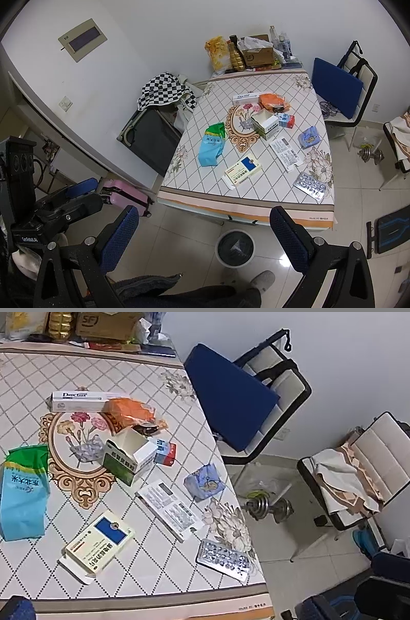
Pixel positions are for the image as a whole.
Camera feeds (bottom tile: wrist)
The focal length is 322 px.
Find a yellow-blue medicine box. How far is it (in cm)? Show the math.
Position in the image: (101, 543)
Edges: (85, 529), (114, 557)
Size in the image = sqrt((114 - 85)^2 + (557 - 529)^2) = 40 px
Real size ≈ 7.6 cm
Distance = focal length * real size / size in the image = 322 * 7.6 / 40 = 61.2 cm
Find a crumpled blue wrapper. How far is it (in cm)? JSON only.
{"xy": [205, 480], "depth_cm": 75.8}
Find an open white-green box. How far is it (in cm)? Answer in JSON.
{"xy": [130, 455], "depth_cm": 64.9}
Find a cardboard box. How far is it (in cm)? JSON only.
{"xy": [107, 317], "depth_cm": 93.3}
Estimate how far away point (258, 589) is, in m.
0.649
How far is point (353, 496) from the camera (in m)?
1.486
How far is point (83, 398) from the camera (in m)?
0.784
